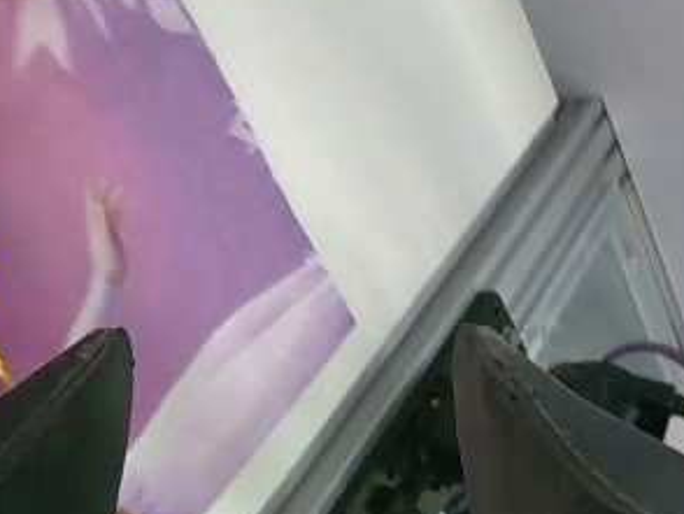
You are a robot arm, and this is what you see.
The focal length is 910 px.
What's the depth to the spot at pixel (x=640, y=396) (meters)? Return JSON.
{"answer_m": 0.465}
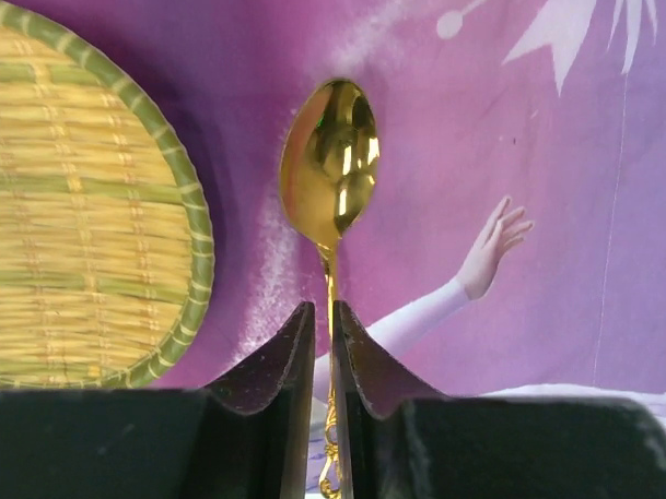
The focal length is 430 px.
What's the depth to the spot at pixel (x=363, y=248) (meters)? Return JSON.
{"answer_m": 0.193}
